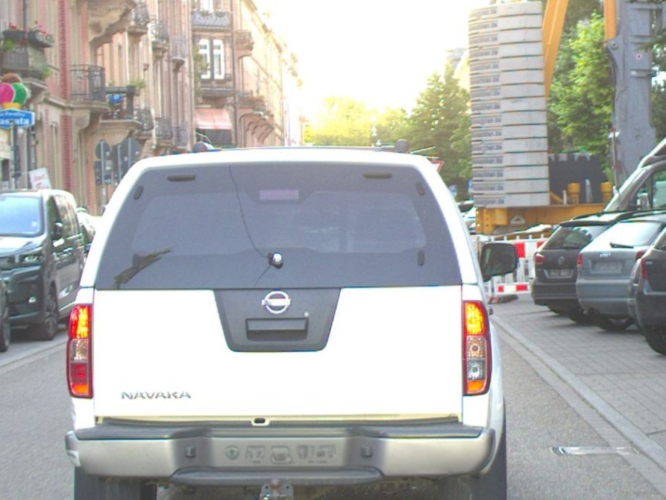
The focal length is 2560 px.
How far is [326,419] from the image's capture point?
1007cm

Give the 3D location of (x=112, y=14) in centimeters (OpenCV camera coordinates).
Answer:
(-621, -658, 7194)

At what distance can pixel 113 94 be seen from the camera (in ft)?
222

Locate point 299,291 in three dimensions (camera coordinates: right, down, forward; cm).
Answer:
(-13, 16, 1003)

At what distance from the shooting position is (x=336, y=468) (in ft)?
32.9

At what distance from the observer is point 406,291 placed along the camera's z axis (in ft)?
33.0

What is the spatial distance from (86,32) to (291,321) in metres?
57.2

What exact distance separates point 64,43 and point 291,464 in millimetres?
47940

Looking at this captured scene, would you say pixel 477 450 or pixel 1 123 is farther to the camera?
pixel 1 123

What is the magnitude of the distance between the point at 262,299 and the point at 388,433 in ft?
2.37

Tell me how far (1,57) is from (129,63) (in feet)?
96.0

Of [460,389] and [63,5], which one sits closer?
[460,389]

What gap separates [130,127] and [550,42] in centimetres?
2372

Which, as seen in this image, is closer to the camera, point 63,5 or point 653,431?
point 653,431

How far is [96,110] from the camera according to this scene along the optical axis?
2650 inches

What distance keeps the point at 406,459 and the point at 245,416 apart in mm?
669

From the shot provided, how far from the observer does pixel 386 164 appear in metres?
10.3

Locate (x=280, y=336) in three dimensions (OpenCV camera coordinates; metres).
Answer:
(-0.21, 0.34, 10.07)

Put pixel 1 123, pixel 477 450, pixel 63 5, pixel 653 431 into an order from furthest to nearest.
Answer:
pixel 63 5 → pixel 1 123 → pixel 653 431 → pixel 477 450

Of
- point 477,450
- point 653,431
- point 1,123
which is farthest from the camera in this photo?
point 1,123

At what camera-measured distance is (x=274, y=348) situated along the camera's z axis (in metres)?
10.1

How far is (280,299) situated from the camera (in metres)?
10.0

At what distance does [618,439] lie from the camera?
1737 centimetres
